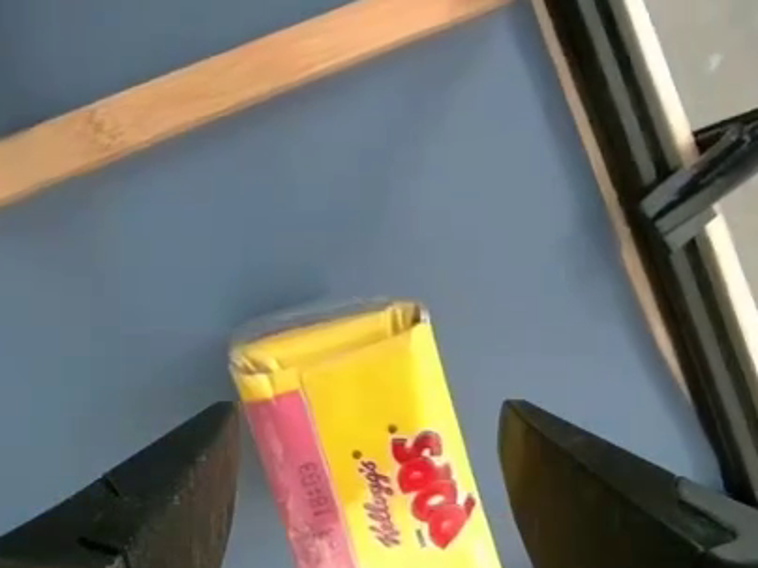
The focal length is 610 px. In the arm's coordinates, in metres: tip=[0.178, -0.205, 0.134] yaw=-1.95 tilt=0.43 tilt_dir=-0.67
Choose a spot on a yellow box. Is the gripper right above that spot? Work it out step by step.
Yellow box: pixel (372, 488)
Where the gripper would land: (360, 419)
Offset right in the image ~ 0.003 m
Offset up in the image ~ -0.015 m
Image right, in the arm's axes = (cos(yaw), sin(yaw)) = (cos(-1.95), sin(-1.95)) = (-0.370, -0.929)
Image up, in the arm's axes = (-sin(yaw), cos(yaw)) = (0.929, -0.370)
Move = offset right * image right + offset up * image up = 0.003 * (-0.370, -0.929) + (-0.015) * (0.929, -0.370) = (-0.015, 0.003) m
Target = tip + move = (0.178, -0.205) + (-0.015, 0.003) = (0.163, -0.202) m
Length of the move = sqrt((-0.015)**2 + 0.003**2) = 0.015 m
Lined up (within 0.02 m)? 0.015 < 0.02, so yes
